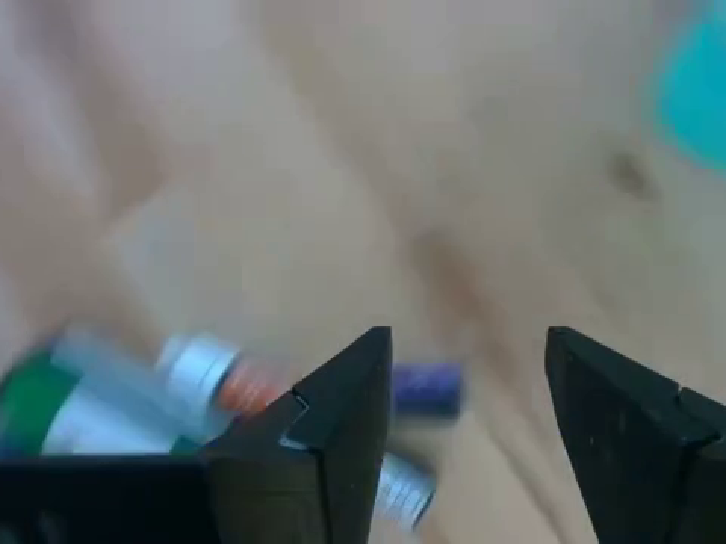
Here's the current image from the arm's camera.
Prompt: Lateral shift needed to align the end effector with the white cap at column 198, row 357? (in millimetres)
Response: About 89 millimetres to the left, I think.

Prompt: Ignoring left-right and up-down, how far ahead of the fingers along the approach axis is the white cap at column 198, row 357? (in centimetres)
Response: 4.8 centimetres from the fingertips.

